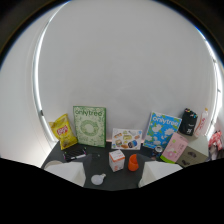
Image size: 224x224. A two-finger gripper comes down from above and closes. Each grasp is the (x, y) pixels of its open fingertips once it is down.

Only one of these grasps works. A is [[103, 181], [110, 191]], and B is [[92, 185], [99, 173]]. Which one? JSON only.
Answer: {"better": "B", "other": "finger_hits_object"}

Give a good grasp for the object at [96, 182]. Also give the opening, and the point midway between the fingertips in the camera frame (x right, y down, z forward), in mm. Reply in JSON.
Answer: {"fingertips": [[96, 174], [103, 184]], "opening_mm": 73, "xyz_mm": [-62, 338, 339]}

